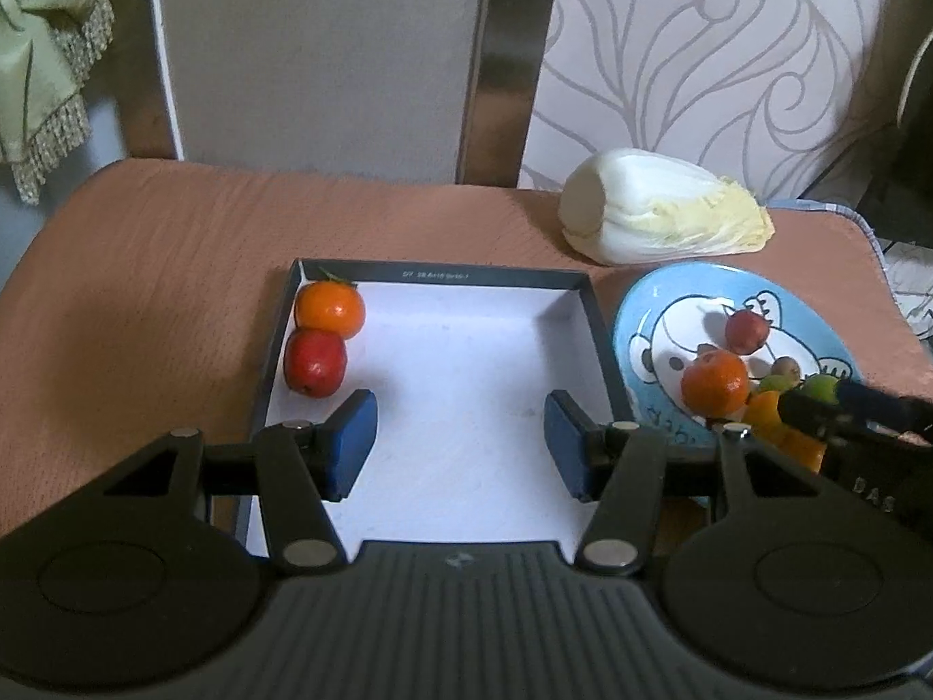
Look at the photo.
(1) When the blue cartoon-printed plate at (675,308) is dragged toward the photo's centre, which side of it leads, left or right?
Solution: left
(2) If I push the red fruit at (317,358) from its left side, will it move toward the centre or away from the centre of the photo?
Solution: toward the centre
(3) Which direction should a lid resting on the green fruit at (820,385) be shifted in the image to cover the red fruit at (317,358) instead, left or right?
Solution: left
